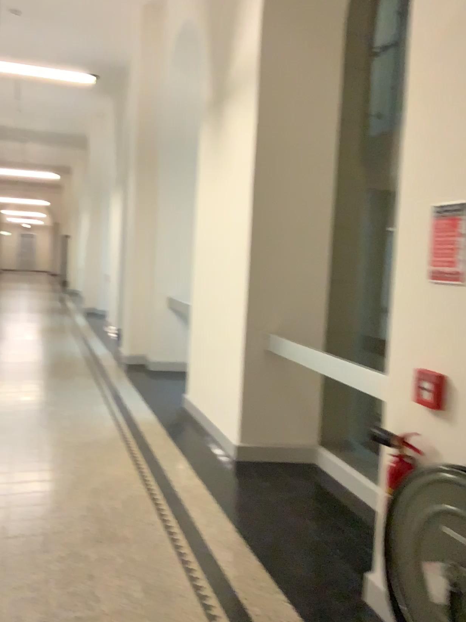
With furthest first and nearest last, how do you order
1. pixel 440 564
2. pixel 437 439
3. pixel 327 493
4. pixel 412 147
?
1. pixel 327 493
2. pixel 412 147
3. pixel 437 439
4. pixel 440 564

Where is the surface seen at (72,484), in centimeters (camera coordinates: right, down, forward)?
(-103, 111, 395)

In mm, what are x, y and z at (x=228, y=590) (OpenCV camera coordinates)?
(-20, 1248, 2761)

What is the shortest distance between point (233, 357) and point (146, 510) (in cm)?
143

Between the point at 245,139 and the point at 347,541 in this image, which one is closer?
the point at 347,541

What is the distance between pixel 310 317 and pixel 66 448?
207 centimetres

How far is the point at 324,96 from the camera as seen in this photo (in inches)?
171

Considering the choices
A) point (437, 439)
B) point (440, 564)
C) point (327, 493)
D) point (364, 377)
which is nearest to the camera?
point (440, 564)

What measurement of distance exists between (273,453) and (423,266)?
254cm

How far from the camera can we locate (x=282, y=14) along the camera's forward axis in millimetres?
4275

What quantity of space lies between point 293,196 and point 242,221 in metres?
0.42

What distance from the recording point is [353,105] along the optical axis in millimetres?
4369

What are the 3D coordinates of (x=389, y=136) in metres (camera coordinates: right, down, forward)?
(1.22, -1.36, 4.67)

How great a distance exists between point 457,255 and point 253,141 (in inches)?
97.0

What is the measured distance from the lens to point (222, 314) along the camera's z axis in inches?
195

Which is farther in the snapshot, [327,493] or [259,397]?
[259,397]

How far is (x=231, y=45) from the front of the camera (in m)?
4.68

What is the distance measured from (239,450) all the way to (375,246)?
1904mm

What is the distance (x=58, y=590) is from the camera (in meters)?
2.74

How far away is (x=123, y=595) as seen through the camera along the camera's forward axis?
2.71 m

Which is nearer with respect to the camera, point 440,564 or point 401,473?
point 440,564

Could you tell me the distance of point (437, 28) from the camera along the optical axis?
233 cm

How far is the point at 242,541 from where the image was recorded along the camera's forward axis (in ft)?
10.7
